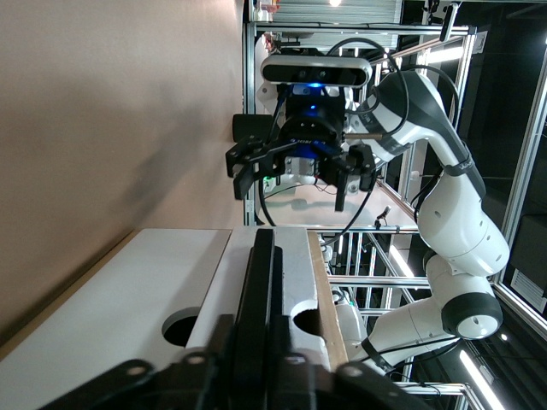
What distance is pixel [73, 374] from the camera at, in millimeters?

177 mm.

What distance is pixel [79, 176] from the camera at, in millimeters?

276 mm.

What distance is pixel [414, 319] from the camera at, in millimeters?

716 mm.

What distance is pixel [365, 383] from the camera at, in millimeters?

103 mm.

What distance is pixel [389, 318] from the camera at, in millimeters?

769 mm.

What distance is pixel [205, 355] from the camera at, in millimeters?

118 mm.

